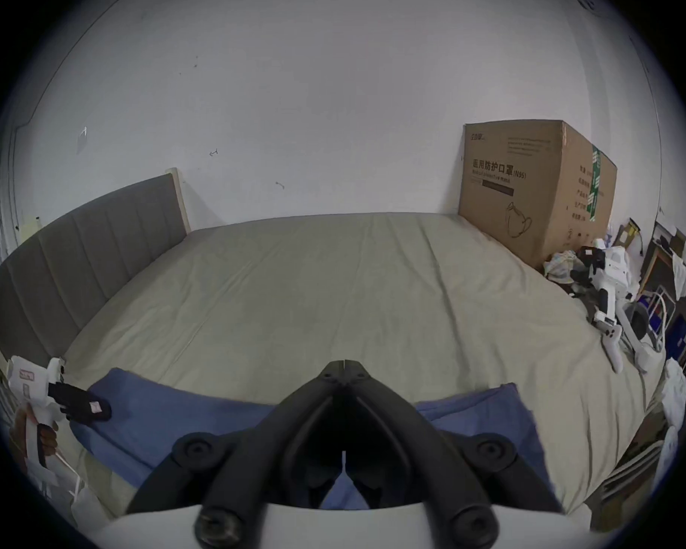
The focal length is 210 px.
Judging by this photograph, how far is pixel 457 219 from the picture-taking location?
91.6 cm

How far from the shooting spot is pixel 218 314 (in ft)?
1.29

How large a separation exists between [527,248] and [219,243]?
114.5 centimetres

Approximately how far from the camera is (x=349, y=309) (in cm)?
40.1

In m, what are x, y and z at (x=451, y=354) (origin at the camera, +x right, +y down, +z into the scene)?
(0.171, 0.127, 0.293)

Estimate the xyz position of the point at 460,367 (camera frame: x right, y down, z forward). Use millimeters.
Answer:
(178, 141, 271)

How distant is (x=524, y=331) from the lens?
308 millimetres

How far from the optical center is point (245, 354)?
309 mm

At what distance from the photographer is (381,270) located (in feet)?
1.71

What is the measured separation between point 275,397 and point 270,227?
754 mm

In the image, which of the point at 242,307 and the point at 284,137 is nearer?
the point at 242,307

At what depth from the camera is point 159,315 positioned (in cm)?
38.3

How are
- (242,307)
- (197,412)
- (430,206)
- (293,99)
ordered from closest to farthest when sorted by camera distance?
(197,412)
(242,307)
(293,99)
(430,206)

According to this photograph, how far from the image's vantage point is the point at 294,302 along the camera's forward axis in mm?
426

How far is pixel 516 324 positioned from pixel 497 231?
1.797 ft

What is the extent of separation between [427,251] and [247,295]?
0.51m

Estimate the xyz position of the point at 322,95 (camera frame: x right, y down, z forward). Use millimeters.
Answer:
(-91, -785, 716)

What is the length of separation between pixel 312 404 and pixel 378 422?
0.086 ft

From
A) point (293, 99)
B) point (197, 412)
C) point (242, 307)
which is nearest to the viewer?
point (197, 412)

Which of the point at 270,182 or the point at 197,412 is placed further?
the point at 270,182

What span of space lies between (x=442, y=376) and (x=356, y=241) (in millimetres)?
502

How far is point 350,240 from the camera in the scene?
0.70 meters

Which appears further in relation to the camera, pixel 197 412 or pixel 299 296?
pixel 299 296
